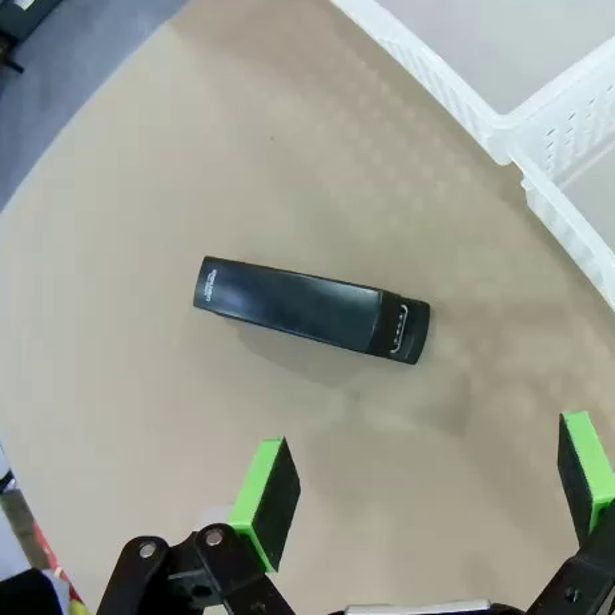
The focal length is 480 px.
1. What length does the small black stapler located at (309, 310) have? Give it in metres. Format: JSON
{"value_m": 0.120}
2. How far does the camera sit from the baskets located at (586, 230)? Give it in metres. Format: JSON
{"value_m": 0.162}
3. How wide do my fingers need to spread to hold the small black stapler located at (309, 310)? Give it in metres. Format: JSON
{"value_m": 0.027}
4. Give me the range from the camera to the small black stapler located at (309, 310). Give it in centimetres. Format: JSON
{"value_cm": 20.7}
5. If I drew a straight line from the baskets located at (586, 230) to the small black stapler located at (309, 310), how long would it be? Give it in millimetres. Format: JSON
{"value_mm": 118}
